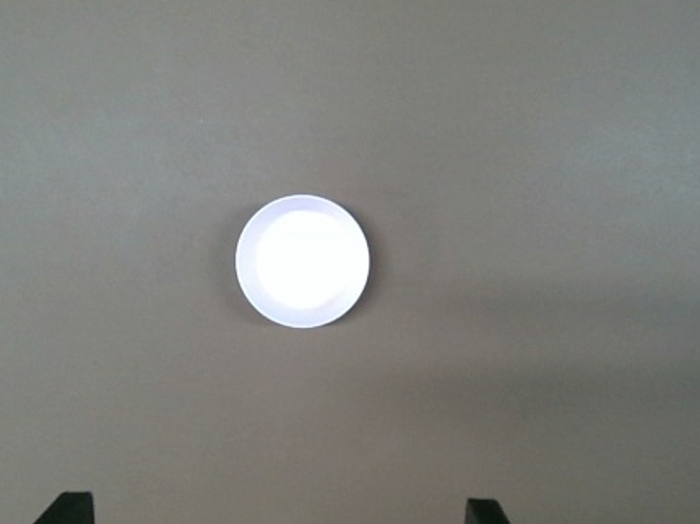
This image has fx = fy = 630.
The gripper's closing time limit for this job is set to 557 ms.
(1) What depth would a depth sensor at the camera report for the white bowl near (302, 260)? Use cm. A rough figure will do. Don't use digits.
Solution: Sixty centimetres.
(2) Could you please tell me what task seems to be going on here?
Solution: Possibly reaching for a round dish
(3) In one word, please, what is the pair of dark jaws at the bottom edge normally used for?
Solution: Gripping
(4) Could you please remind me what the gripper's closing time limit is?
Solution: 557 ms
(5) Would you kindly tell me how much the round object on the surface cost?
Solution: I'm sorry, but the photo doesn't show what it cost.
